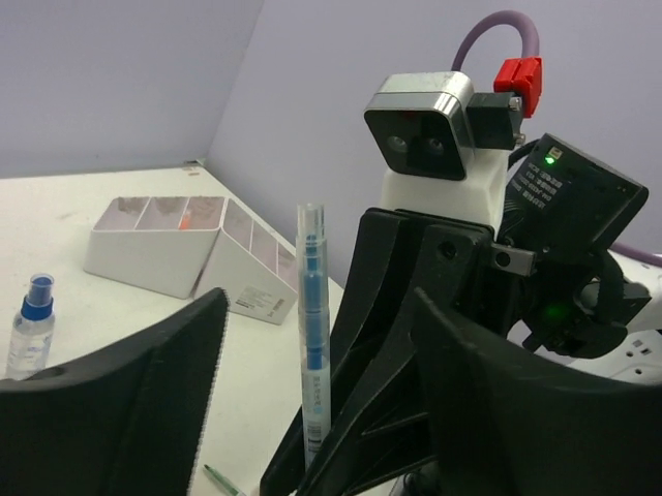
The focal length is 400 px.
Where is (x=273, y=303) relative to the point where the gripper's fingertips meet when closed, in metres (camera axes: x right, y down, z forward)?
(-0.088, 0.054, 0.459)

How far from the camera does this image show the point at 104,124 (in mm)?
718

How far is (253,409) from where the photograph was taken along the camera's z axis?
499 millimetres

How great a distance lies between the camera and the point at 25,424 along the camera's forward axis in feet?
0.174

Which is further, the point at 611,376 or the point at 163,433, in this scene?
the point at 611,376

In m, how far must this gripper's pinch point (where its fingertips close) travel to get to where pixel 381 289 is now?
0.037

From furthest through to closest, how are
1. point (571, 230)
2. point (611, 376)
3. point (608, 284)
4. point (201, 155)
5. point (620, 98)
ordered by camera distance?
1. point (201, 155)
2. point (620, 98)
3. point (611, 376)
4. point (608, 284)
5. point (571, 230)

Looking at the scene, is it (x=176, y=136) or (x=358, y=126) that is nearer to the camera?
(x=358, y=126)

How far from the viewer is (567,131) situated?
2.036ft

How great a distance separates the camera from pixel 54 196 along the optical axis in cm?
62.2

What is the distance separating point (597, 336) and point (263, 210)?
77.2 centimetres

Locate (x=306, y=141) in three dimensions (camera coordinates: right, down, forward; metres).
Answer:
(-0.064, -0.230, 0.842)

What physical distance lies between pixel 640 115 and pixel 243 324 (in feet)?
2.149

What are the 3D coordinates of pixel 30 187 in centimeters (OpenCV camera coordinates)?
(-47.1, -9.8, 61.1)

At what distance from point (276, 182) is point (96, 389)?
2.795 feet

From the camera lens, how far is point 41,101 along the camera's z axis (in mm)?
609

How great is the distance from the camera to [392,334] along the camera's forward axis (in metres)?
0.158

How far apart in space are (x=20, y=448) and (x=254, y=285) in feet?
1.753

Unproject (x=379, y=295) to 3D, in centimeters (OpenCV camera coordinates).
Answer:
(1.8, 1.9, 17.2)

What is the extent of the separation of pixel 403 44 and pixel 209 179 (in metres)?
0.493

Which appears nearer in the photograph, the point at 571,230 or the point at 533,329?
the point at 571,230

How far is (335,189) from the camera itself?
831 mm

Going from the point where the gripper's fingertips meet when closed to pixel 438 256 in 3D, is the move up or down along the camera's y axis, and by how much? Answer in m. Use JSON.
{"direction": "up", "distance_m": 0.022}

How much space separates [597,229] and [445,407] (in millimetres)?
160

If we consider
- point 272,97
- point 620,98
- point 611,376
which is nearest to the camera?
point 611,376

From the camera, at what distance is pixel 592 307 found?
0.252m

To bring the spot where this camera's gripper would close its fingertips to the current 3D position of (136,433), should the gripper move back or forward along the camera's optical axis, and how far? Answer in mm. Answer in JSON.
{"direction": "back", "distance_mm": 67}
